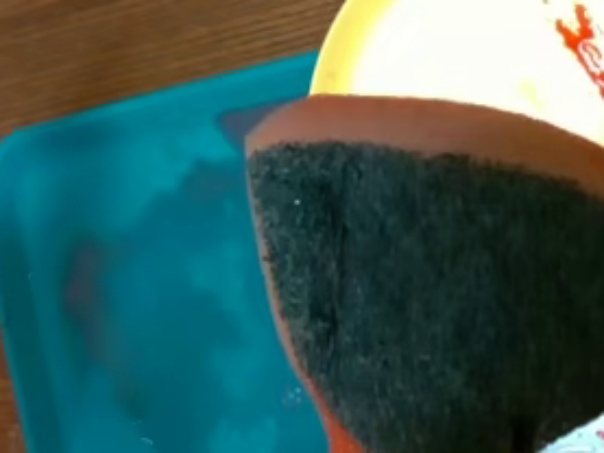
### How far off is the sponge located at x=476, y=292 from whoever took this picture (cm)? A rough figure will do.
8 centimeters

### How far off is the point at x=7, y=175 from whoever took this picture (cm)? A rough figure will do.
44 centimeters

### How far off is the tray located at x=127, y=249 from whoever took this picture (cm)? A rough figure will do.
41 centimeters

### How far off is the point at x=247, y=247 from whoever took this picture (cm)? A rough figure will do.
38 centimeters

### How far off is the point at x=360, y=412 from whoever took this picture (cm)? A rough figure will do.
8 centimeters

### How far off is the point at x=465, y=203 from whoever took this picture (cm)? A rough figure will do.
8 centimeters

